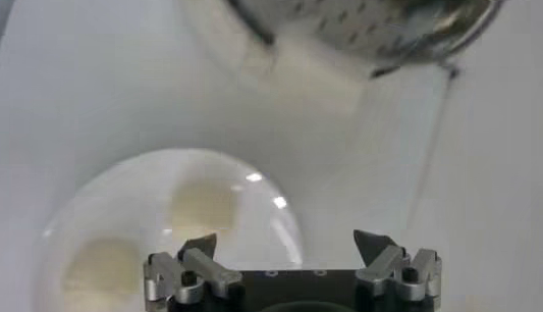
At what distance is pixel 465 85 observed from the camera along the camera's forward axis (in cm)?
55.8

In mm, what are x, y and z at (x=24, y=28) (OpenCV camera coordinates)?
(-255, -132, 349)

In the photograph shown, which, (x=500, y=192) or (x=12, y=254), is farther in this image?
(x=500, y=192)

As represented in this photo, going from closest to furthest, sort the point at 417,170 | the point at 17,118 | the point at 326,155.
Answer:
the point at 17,118
the point at 326,155
the point at 417,170

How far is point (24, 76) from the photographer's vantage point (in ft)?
1.155

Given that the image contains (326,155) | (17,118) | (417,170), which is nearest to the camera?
(17,118)

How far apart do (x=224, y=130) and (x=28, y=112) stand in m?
0.213

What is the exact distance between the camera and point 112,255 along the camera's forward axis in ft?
1.274

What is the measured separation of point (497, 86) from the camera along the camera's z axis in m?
0.564

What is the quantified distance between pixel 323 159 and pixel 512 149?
1.171 ft

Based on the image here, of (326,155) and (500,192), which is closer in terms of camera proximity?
(326,155)

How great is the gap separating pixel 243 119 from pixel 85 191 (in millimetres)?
204

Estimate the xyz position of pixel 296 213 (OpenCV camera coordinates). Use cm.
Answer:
(3.7, 8.3, 48.5)

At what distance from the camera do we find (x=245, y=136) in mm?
448

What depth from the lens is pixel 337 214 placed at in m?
0.512

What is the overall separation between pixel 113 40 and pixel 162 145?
0.129 metres

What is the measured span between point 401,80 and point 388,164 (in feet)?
0.448

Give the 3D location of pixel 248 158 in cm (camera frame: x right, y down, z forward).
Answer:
(-3.1, 0.4, 45.2)

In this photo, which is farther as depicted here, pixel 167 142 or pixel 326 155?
pixel 326 155

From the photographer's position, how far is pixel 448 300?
506mm

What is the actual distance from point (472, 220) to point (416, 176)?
11.6 cm

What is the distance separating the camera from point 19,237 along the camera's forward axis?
14.13 inches

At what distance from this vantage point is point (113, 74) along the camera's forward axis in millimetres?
383
